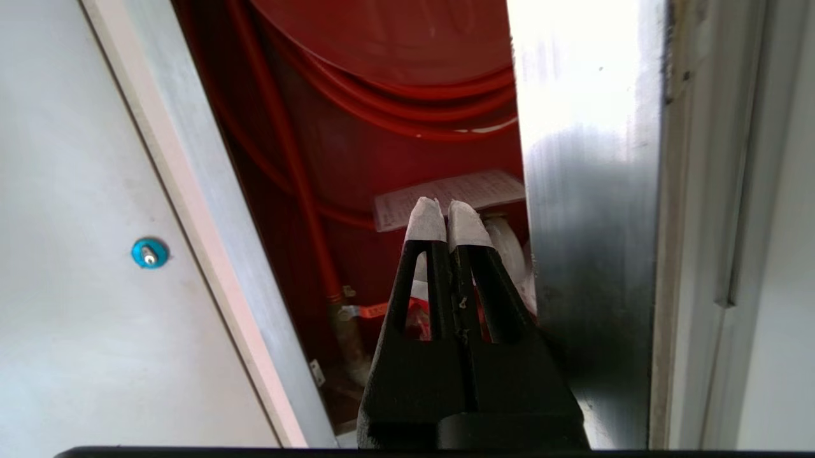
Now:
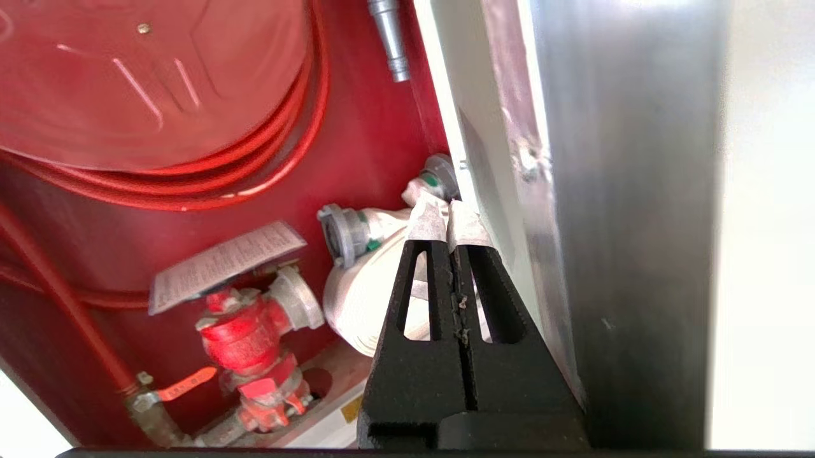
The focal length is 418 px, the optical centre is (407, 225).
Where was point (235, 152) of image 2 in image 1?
[487, 83]
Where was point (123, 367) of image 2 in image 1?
[336, 277]
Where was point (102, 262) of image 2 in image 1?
[333, 176]
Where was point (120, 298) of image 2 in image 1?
[341, 213]
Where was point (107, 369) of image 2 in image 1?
[324, 275]
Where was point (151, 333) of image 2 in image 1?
[357, 252]
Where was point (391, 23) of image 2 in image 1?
out of view
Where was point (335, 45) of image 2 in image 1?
out of view
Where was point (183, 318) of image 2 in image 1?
[385, 245]
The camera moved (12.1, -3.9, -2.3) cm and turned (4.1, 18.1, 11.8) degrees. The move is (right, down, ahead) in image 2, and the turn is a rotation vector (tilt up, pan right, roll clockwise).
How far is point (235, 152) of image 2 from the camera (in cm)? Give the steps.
In image 1: (487, 83)
Lens distortion: small
With the camera's turn undone = (487, 83) rotated by (-4.1, -18.1, -11.8) degrees = (327, 116)
Disparity in x = 327 − 235 = 92 px
Pixels from centre = 327 − 407 = -80 px
Depth = (focal length × move right − pixels from centre × move ahead) ÷ disparity = (418 × 12.1 − (-80) × (-2.3)) ÷ 92 = (5057.8 − 184) ÷ 92 = 4873.8 ÷ 92 = 53.0 cm
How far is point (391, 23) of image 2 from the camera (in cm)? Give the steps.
In image 1: out of view, so can't triangulate
Estimated depth ≈ 62.2 cm
